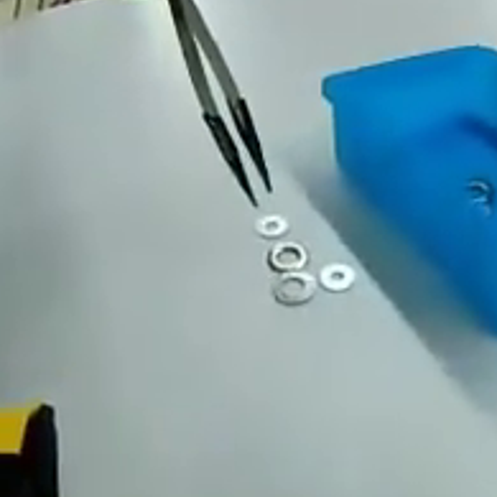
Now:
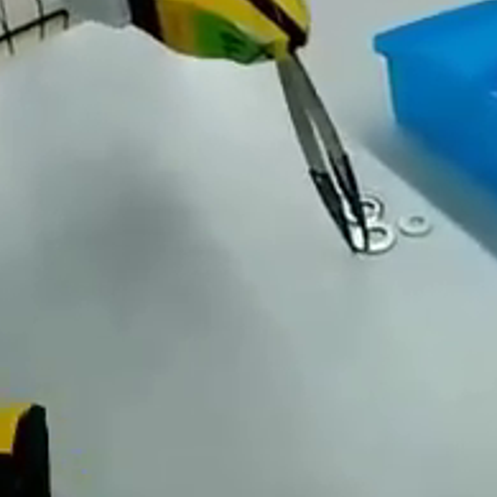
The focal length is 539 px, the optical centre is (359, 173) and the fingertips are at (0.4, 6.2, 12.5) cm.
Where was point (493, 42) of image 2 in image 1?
[446, 94]
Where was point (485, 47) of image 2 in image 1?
[437, 99]
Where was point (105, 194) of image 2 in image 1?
[47, 196]
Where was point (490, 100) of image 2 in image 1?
[433, 157]
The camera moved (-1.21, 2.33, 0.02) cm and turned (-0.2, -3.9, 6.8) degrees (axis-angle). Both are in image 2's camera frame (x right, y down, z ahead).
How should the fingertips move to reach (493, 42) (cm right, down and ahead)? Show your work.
Match in image 1: (446, 94)
Lens distortion: too large to triangulate
Depth ≈ 33.5 cm
Right of the camera ≈ 8.6 cm
Down from the camera ≈ -8.5 cm
From the fingertips = (right, down, depth) - fingertips = (8.6, -8.5, 33.5) - (0.4, 6.2, 12.5) = (8.2, -14.7, 21.0) cm
Between the fingers? no
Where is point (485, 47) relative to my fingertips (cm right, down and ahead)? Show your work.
Match in image 1: (437, 99)
Lens distortion: too large to triangulate
Depth ≈ 33.3 cm
Right of the camera ≈ 8.1 cm
Down from the camera ≈ -8.1 cm
From the fingertips = (right, down, depth) - fingertips = (8.1, -8.1, 33.3) - (0.4, 6.2, 12.5) = (7.7, -14.3, 20.8) cm
Between the fingers? no
